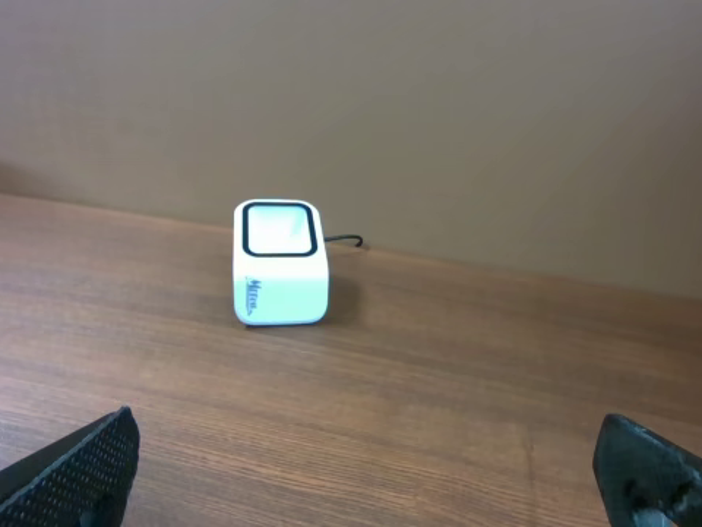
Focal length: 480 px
Okay, how far behind the spot at pixel [559, 435] does the spot at pixel [698, 144] sit, in cm? Return JSON.
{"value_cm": 15.2}
distance camera the spot at pixel [366, 32]
Give it in cm. Return JSON.
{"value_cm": 53.2}
Verify: the spot at pixel [373, 407] has smaller depth from the camera than the spot at pixel [657, 233]. Return JSON.
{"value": true}
Say the depth of the spot at pixel [385, 76]. Give it in cm. Return JSON.
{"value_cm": 54.8}
what is distance of the spot at pixel [639, 251] to the camera
Give it in cm. Return JSON.
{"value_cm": 57.0}
If you measured straight from the spot at pixel [366, 32] to the spot at pixel [559, 435] with a ruler, what would you get, in cm? Return JSON.
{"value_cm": 45.2}
